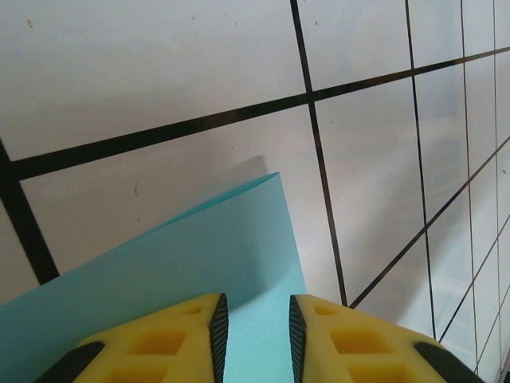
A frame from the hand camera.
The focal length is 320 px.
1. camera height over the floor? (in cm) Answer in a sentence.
The camera is at 7.9 centimeters.
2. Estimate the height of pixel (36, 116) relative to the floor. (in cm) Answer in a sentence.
It's 0.0 centimeters up.
